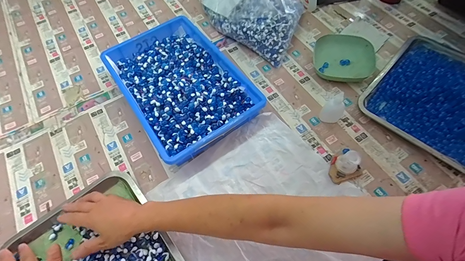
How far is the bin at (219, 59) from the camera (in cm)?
57.1
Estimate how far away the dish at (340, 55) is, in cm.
60.0
